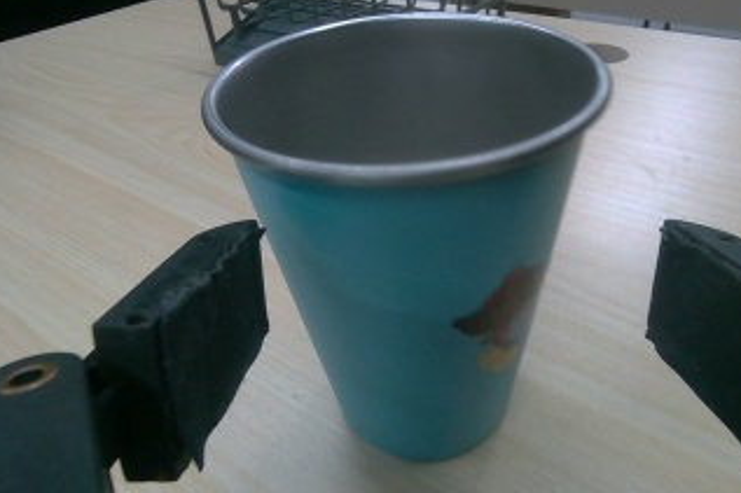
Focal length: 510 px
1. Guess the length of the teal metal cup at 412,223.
10.0 cm.
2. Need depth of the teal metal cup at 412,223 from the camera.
8.8 cm.
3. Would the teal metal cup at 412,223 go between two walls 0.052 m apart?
No.
